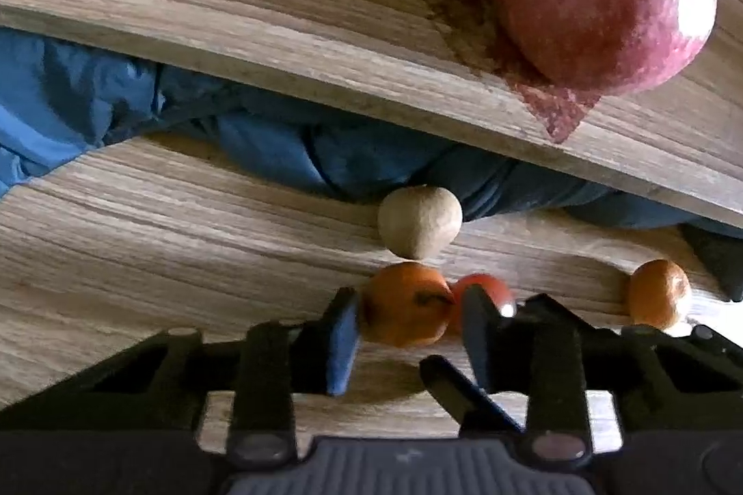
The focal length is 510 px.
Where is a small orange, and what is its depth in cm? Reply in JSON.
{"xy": [407, 302], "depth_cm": 15.9}
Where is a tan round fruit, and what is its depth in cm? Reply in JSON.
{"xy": [418, 219], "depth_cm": 17.3}
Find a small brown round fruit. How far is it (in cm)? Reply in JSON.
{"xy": [657, 290], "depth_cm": 20.0}
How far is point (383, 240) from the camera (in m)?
0.18
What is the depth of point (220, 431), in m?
0.14
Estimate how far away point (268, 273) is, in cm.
16.8
